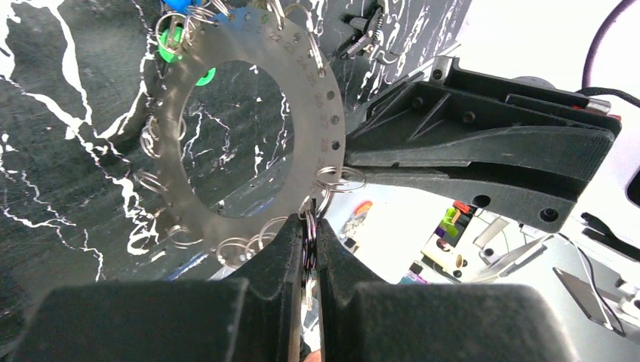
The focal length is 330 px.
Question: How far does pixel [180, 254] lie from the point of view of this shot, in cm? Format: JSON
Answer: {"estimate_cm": 32.9}

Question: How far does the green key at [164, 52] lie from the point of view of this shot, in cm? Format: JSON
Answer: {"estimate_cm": 19.7}

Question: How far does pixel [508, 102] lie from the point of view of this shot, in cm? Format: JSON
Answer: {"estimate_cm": 17.2}

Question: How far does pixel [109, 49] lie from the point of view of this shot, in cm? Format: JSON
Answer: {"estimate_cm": 17.2}

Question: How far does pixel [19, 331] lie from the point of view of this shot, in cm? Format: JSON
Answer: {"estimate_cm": 22.3}

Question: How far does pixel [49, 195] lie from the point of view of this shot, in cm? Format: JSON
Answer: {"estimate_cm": 18.8}

